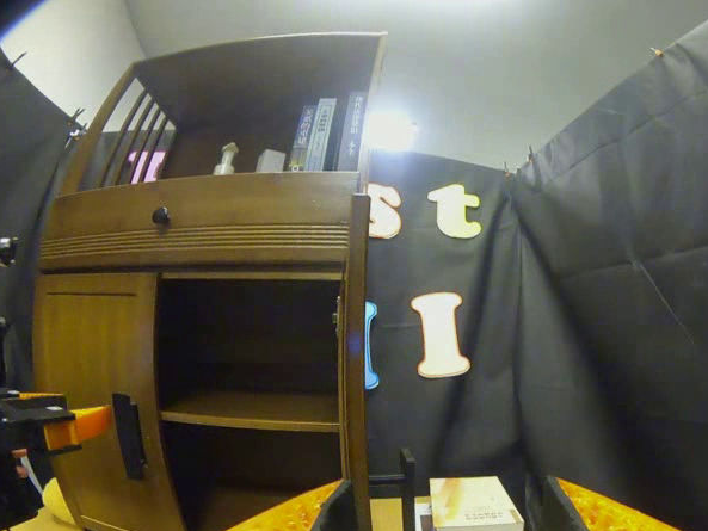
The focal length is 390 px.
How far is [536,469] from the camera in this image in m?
0.85

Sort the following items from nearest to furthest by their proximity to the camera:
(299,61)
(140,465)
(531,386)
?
(140,465) < (299,61) < (531,386)

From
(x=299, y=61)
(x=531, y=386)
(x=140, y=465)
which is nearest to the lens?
(x=140, y=465)

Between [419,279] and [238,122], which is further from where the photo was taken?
[419,279]

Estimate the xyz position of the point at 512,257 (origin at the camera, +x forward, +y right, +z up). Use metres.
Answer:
(1.413, 0.616, 0.049)

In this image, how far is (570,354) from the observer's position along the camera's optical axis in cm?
93.4

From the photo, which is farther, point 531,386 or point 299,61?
point 531,386

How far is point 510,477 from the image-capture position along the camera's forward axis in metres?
0.91

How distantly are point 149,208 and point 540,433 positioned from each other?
112.5 centimetres

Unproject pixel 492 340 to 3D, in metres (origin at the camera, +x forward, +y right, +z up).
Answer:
(1.186, 0.456, -0.280)

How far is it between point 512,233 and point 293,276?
1.23m

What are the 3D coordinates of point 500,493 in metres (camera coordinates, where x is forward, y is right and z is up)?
(0.543, 0.248, -0.469)

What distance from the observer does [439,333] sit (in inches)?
47.38

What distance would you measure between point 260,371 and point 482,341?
0.75m

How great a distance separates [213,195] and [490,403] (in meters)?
1.01

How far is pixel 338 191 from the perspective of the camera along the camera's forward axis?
556mm

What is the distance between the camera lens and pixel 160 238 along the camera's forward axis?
0.54 m

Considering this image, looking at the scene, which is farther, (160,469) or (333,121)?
(333,121)

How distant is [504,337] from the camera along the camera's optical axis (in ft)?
3.92

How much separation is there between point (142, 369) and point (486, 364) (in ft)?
3.31

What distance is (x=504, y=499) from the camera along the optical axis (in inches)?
20.06

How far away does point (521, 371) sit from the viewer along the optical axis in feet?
3.60

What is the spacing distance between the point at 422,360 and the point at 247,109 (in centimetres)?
97.1
